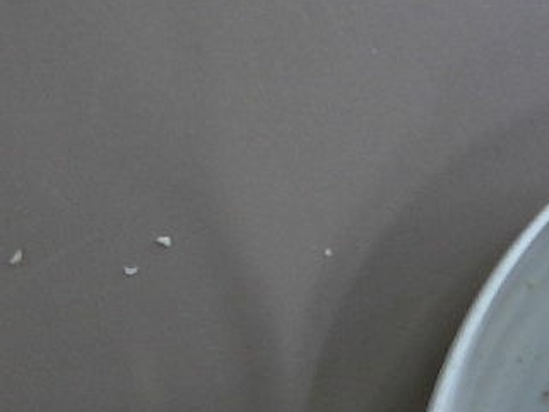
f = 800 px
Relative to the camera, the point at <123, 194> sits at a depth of 170 mm.
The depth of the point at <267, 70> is 178 mm.
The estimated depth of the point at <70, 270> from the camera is 167 mm.
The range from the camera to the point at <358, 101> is 182 mm.
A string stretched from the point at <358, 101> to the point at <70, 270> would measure 72 mm.
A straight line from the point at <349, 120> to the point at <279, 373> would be 59 mm long.
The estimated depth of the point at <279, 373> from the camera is 173 mm.
